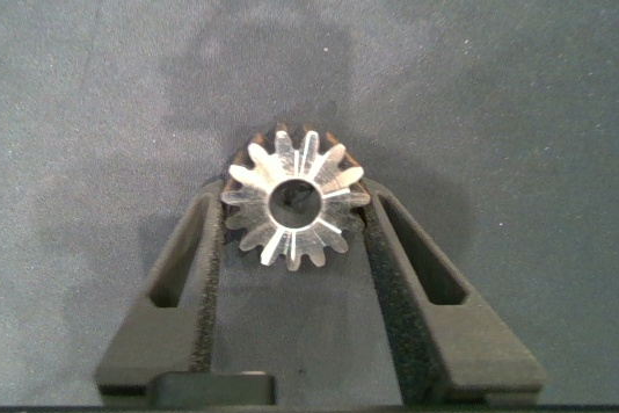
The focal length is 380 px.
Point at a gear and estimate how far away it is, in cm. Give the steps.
Position in the image: (297, 196)
Opposite edges: (275, 260), (316, 132)
Size in the image = √((316 - 275)² + (260 - 132)²) = 134 px
True size ≈ 3.9 cm
Distance = focal length × true size / size in the image = 380 × 3.9 / 134 = 11.1 cm
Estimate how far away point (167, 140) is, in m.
0.128
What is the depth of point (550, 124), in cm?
11.8
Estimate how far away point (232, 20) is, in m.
0.114
